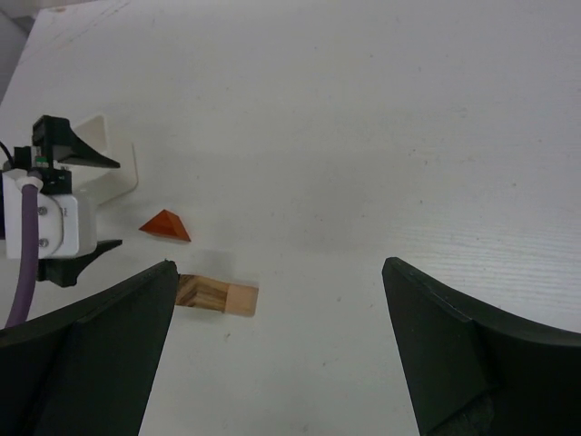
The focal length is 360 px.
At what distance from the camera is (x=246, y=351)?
0.37 metres

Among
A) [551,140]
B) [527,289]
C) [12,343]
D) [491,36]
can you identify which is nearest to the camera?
[12,343]

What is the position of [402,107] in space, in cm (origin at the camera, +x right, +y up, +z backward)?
(12.4, 12.7, -40.2)

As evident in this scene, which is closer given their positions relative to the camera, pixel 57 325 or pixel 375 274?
pixel 57 325

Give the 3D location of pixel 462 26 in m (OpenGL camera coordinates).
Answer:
(0.196, 0.223, -0.408)

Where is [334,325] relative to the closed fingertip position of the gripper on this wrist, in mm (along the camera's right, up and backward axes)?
(47, -85, -206)

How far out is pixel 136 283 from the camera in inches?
4.46

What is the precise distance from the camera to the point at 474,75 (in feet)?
1.27

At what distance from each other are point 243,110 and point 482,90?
28.1cm

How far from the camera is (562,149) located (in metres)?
0.34

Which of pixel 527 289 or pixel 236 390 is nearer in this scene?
pixel 527 289

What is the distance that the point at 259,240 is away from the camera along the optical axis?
40.7 centimetres

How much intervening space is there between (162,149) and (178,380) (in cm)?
29.5

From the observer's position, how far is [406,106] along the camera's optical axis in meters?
0.40

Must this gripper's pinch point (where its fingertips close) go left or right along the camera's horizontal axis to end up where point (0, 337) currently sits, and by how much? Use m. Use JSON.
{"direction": "left", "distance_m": 0.055}

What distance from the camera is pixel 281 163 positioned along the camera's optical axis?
0.43m

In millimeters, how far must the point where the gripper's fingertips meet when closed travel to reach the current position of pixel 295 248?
242

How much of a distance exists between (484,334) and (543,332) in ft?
0.04

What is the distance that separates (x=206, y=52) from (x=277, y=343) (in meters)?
0.42

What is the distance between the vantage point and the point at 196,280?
1.088 ft

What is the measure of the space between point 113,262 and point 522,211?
1.540 ft

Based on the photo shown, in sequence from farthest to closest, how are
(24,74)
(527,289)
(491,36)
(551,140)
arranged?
1. (24,74)
2. (491,36)
3. (551,140)
4. (527,289)

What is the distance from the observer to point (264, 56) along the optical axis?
19.05 inches

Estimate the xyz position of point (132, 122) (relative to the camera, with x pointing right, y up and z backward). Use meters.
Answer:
(-0.236, 0.145, -0.524)

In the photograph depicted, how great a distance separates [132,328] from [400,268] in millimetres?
90

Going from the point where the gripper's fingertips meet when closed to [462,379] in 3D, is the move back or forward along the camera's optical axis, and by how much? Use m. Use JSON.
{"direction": "back", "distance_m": 0.069}
